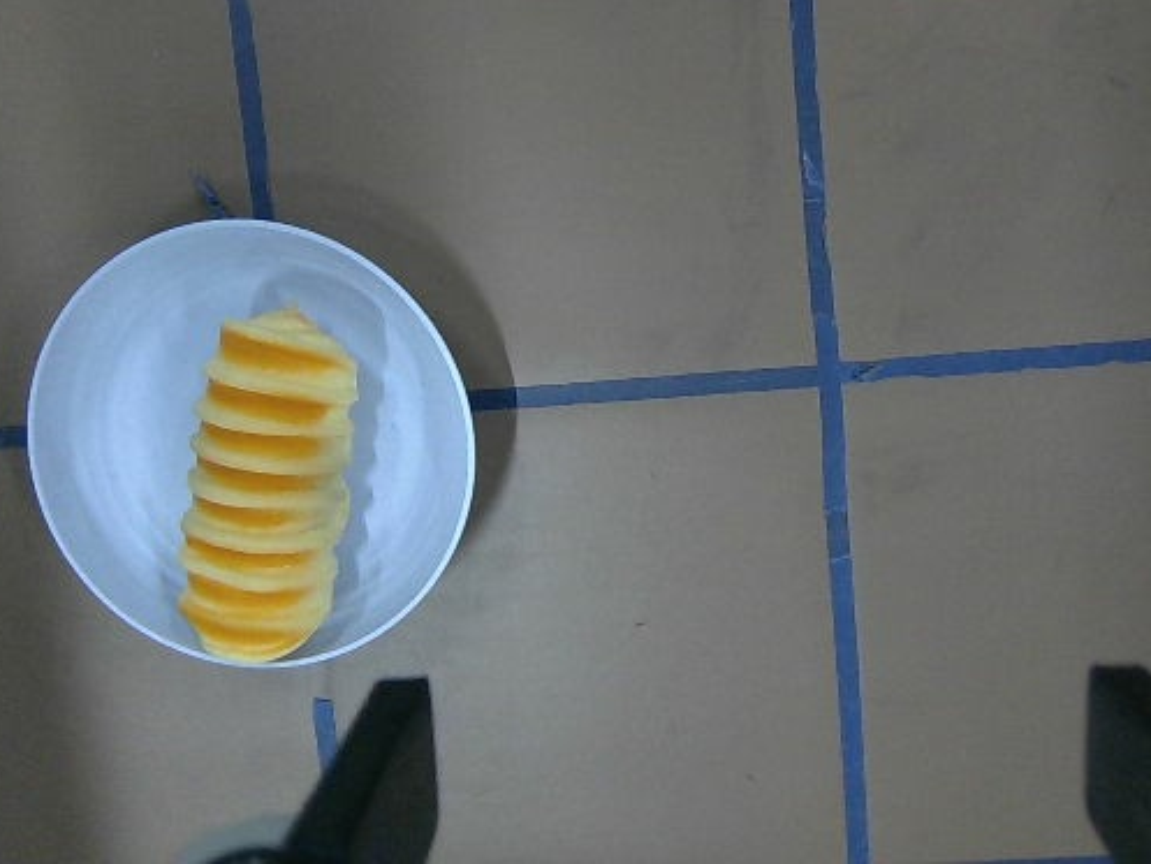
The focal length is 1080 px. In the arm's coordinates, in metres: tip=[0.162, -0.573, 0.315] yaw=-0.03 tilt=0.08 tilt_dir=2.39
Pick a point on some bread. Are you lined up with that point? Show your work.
Bread: at (267, 480)
Where the gripper would land: (748, 396)
Offset right in the picture: about -0.201 m
Offset up in the picture: about -0.026 m
Picture right, in the arm's axes = (cos(yaw), sin(yaw)) = (cos(-0.03), sin(-0.03)) = (1.000, -0.030)
Picture up, in the arm's axes = (-sin(yaw), cos(yaw)) = (0.030, 1.000)
Move = offset right * picture right + offset up * picture up = -0.201 * (1.000, -0.030) + (-0.026) * (0.030, 1.000) = (-0.202, -0.020) m
Target = tip + move = (0.162, -0.573) + (-0.202, -0.020) = (-0.040, -0.593) m
Length of the move = sqrt((-0.202)^2 + (-0.020)^2) = 0.203 m
Lined up (within 0.02 m)? 0.203 >= 0.02, so no
